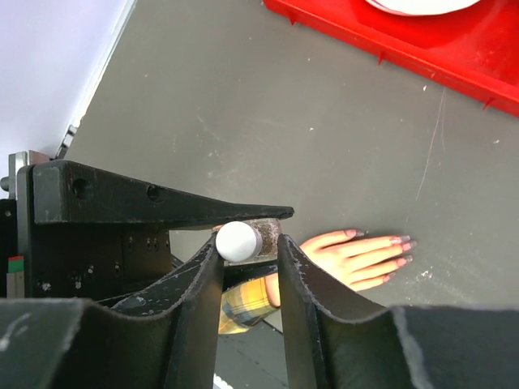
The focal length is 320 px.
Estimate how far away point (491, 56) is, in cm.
40.6
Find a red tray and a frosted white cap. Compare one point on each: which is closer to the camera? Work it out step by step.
Red tray: at (465, 49), depth ≈ 41.4 cm
Frosted white cap: at (238, 242), depth ≈ 12.1 cm
Compare the depths: 12.1 < 41.4
Closer: frosted white cap
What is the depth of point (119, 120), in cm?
57.4
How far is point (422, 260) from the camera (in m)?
0.42
